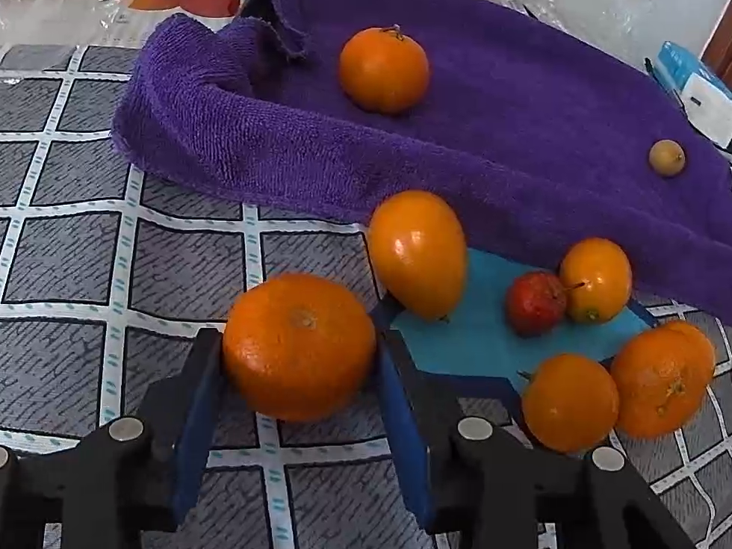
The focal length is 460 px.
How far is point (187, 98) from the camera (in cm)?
14.1
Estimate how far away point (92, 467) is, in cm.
6.2
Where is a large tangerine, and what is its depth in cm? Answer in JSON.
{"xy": [299, 346], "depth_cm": 10.1}
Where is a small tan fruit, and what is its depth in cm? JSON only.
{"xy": [667, 157], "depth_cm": 23.5}
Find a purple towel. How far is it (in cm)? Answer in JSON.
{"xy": [456, 125], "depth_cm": 21.7}
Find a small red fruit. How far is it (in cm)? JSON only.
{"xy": [535, 301], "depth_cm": 14.2}
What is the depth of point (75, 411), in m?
0.102
